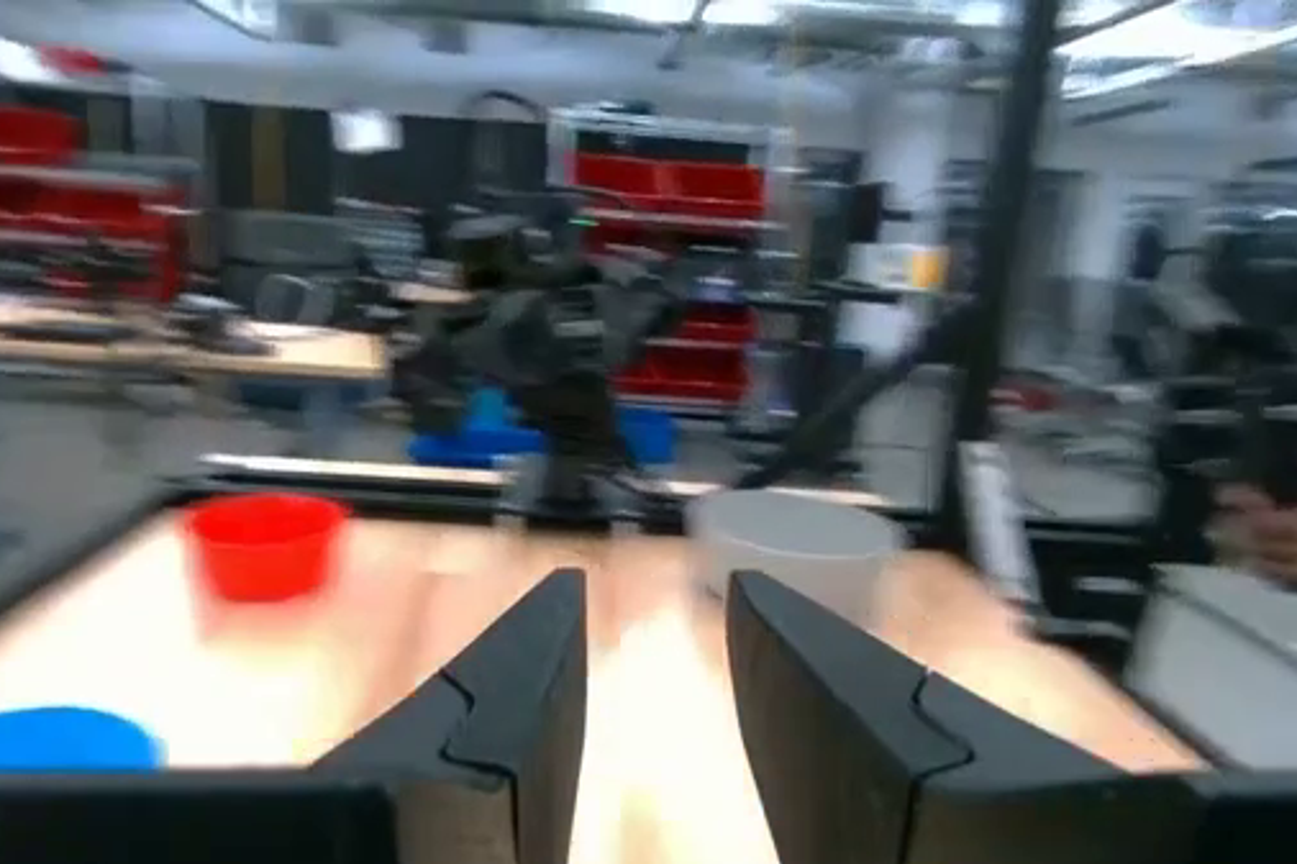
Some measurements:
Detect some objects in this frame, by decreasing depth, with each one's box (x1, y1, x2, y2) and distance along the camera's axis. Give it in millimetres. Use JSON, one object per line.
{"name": "red storage bin", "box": [572, 154, 666, 210], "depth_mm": 4713}
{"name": "red storage bin", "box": [38, 187, 167, 241], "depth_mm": 4464}
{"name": "red storage bin", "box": [666, 162, 764, 220], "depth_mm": 4414}
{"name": "red storage bin", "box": [615, 346, 748, 403], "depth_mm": 4326}
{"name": "metal shelf rack", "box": [549, 108, 789, 415], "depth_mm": 4303}
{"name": "red storage bin", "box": [672, 308, 759, 346], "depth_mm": 4211}
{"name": "white bowl", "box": [687, 490, 905, 626], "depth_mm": 605}
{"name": "red bowl", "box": [185, 495, 349, 602], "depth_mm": 599}

